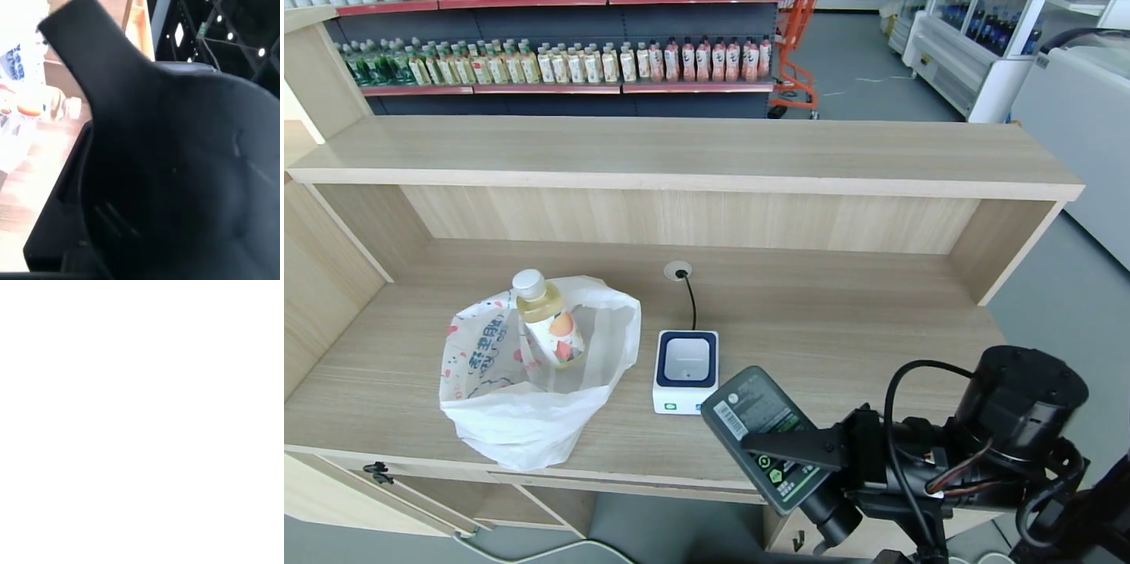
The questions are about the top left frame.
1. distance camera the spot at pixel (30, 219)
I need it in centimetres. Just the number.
60.1
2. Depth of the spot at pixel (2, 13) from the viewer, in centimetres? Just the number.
33.3
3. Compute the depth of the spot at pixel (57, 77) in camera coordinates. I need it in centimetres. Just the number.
86.2
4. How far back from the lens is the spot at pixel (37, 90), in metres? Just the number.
0.433
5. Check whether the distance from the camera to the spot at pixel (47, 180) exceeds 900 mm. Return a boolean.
false
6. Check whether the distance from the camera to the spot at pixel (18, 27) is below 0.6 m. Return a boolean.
true
